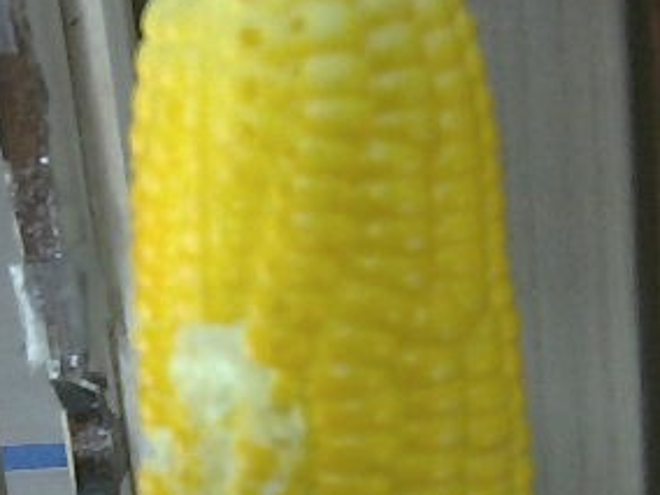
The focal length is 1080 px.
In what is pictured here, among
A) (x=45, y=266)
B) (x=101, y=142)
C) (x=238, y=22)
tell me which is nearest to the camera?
(x=238, y=22)

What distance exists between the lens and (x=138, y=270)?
0.12m

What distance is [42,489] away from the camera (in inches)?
16.43

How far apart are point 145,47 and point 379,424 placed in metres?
0.05

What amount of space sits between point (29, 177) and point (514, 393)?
122 mm

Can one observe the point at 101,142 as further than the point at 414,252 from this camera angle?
Yes

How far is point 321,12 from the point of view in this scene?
0.11 m

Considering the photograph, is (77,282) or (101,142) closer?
(77,282)

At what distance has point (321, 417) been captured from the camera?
11.3 cm

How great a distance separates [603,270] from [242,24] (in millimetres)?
192

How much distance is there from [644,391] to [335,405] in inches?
7.60

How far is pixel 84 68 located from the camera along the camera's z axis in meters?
0.24

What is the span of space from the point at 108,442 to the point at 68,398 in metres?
0.01

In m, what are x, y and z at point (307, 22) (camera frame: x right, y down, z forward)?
(-0.002, -0.022, 0.109)

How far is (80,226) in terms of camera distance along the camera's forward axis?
0.23m

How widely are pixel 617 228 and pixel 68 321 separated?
0.14m

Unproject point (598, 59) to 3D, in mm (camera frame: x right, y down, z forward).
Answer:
(66, -47, 275)

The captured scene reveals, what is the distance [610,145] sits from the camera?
10.95 inches

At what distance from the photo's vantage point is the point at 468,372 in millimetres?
118

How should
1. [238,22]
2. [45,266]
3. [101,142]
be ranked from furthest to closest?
1. [101,142]
2. [45,266]
3. [238,22]

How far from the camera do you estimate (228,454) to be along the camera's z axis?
0.377ft

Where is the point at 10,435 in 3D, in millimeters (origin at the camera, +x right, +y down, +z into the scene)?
(-125, 74, 413)

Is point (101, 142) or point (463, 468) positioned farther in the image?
point (101, 142)
